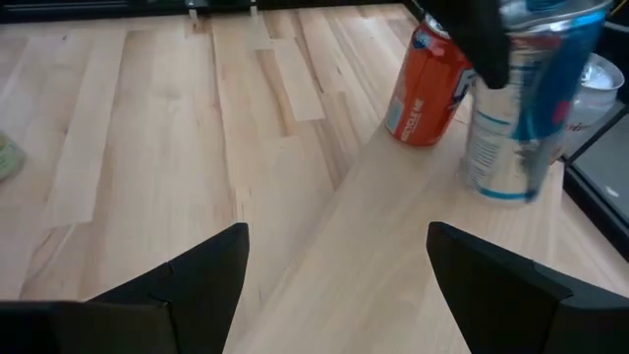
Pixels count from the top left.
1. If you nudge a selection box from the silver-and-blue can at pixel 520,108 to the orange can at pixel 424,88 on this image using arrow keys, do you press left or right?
Left
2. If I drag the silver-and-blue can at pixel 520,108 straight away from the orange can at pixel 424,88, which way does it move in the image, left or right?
Right
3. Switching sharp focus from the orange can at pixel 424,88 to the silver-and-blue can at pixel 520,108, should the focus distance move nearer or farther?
Nearer
